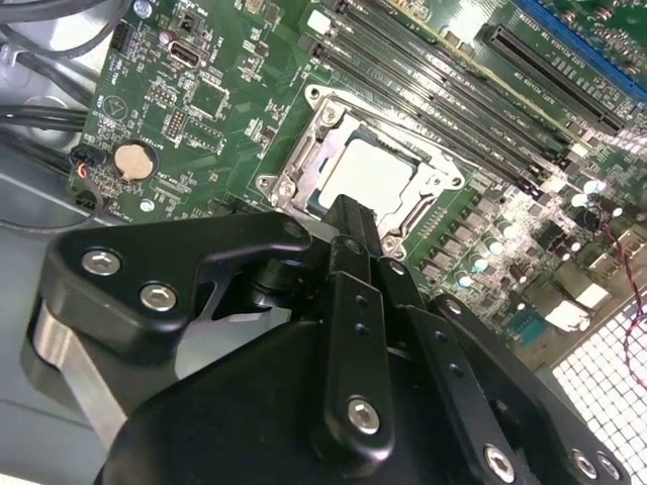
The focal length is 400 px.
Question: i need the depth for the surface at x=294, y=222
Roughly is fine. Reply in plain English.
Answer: Roughly 12 cm from the viewpoint.

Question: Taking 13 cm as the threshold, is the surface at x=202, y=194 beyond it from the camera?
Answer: Yes

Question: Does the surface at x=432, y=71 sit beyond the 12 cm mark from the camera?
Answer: Yes

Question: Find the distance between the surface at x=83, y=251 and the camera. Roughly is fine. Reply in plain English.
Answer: 7 cm.

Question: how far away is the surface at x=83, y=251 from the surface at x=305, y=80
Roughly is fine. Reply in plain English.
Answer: I'd say 16 cm.

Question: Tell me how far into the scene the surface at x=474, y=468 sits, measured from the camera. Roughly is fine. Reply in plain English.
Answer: Looks like 6 cm.

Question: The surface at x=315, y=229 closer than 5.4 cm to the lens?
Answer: No

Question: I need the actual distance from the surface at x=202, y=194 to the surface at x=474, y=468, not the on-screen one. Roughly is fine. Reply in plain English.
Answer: My estimate is 20 cm.

